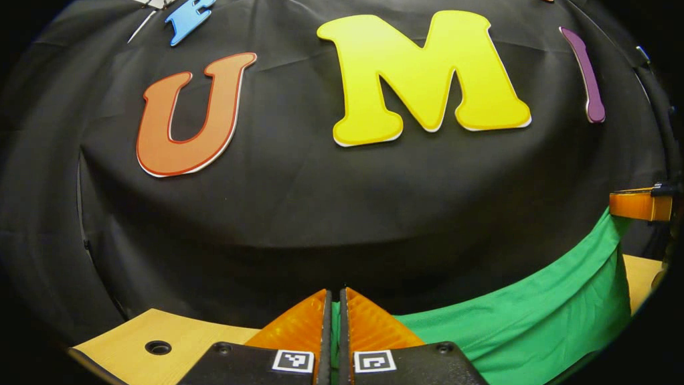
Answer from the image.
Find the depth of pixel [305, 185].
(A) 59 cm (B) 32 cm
(B) 32 cm
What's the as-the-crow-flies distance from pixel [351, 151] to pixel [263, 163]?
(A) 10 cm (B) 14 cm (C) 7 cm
(B) 14 cm
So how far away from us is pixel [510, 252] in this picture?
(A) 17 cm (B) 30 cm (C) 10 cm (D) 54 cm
(B) 30 cm
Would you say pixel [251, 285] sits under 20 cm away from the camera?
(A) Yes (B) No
(B) No
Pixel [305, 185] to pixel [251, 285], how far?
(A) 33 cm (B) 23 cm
(B) 23 cm
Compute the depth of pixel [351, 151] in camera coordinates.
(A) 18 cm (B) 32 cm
(B) 32 cm
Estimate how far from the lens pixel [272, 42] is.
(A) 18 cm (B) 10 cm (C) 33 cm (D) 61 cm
(C) 33 cm
